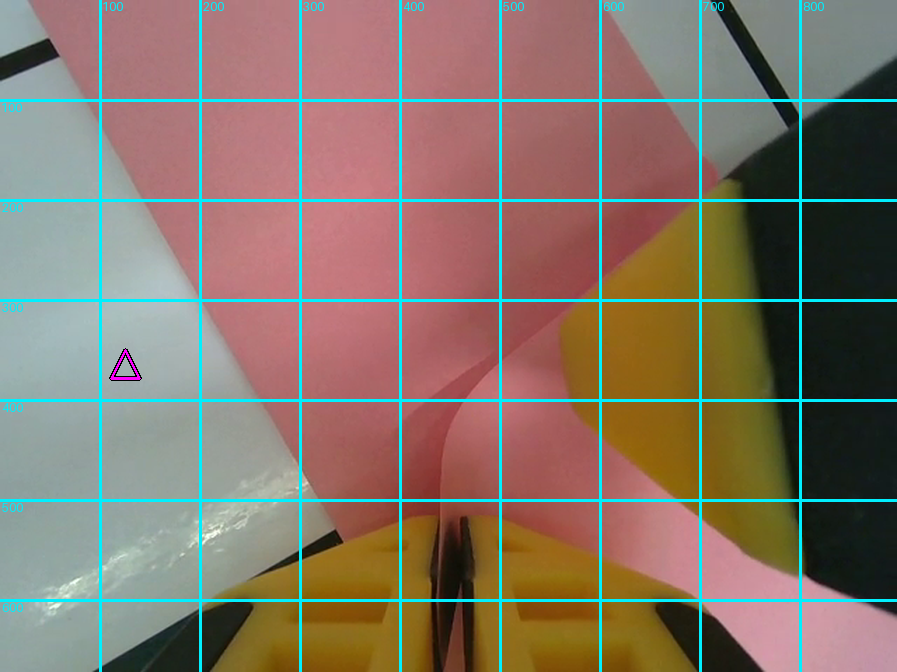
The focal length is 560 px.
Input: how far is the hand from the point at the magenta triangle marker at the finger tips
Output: 6.3 centimetres
